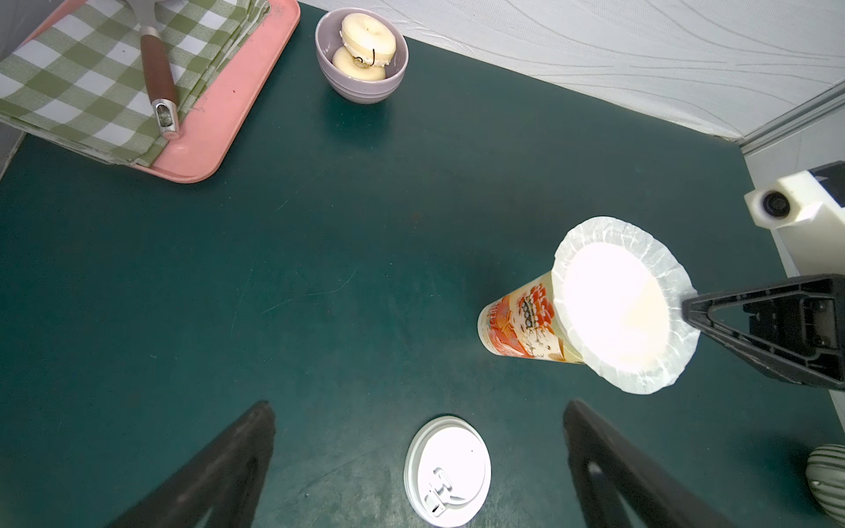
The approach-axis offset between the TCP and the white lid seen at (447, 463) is 11.4 cm.
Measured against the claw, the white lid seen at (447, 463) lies right.
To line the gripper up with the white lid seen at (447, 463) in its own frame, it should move 2.9 cm to the right and 21.7 cm down.
